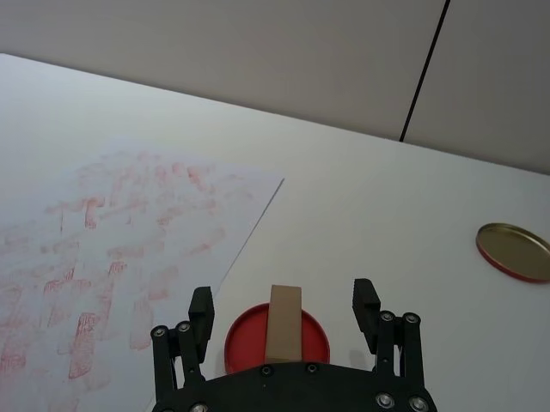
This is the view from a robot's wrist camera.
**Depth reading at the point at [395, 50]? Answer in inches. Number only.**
14.7

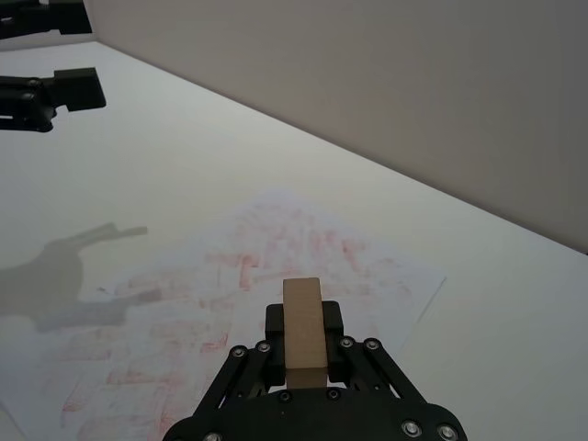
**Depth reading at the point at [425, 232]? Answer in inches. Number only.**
15.1

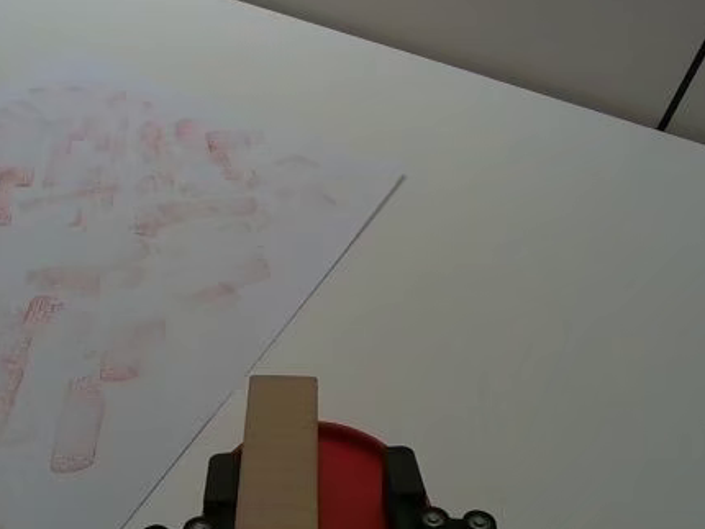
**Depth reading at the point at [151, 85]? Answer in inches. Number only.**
14.0

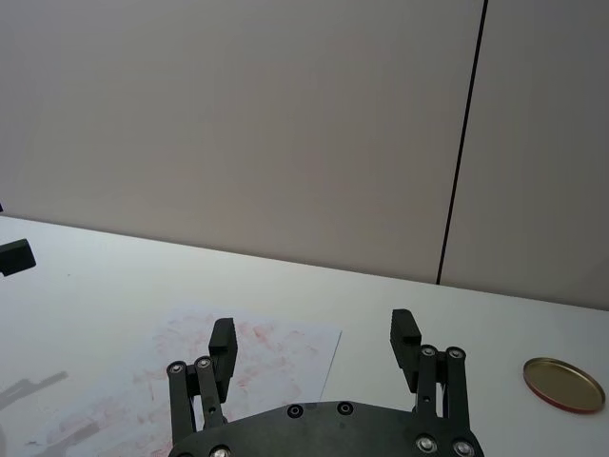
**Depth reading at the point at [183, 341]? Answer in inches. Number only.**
16.1

